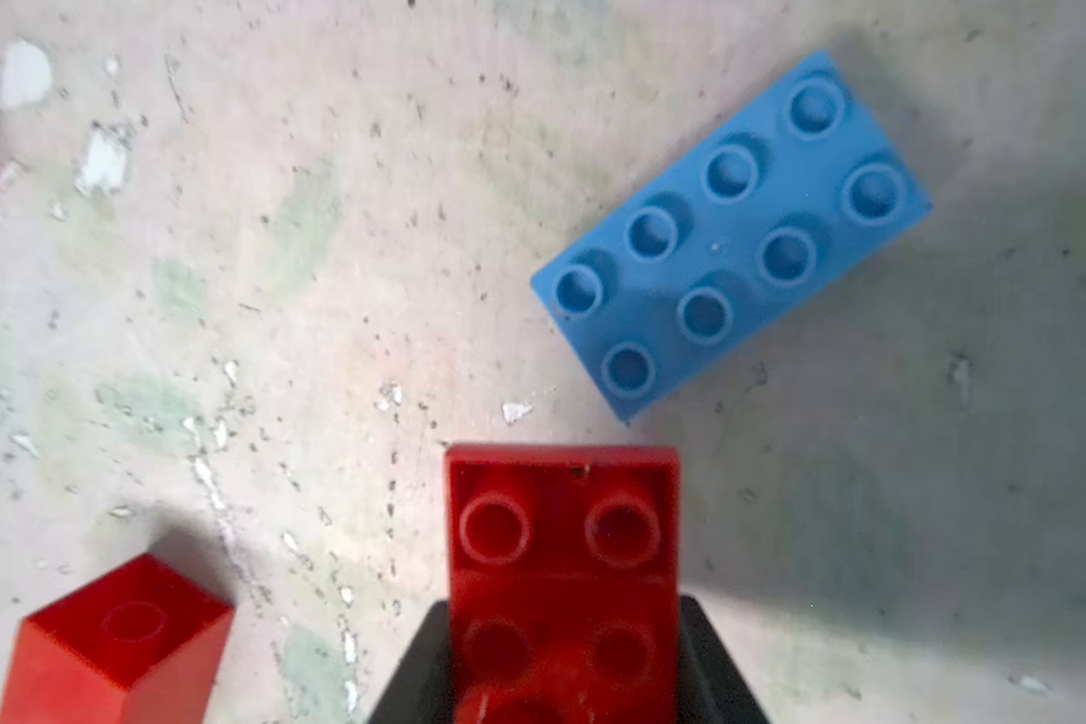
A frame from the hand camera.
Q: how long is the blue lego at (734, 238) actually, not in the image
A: Roughly 63mm at its longest.
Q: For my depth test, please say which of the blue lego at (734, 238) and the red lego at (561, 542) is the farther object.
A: I'd go with the blue lego.
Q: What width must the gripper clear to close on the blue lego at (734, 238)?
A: 31mm wide.
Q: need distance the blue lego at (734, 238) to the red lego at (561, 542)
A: Roughly 57mm in a straight line.
